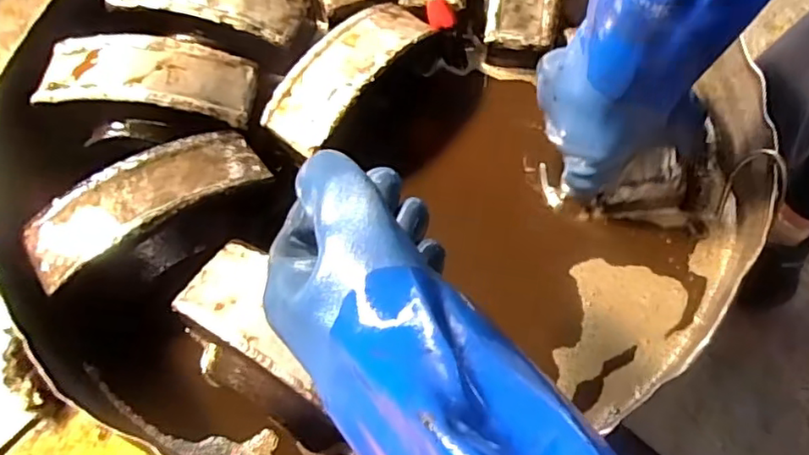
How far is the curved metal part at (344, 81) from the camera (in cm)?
49.6
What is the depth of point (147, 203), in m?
0.41
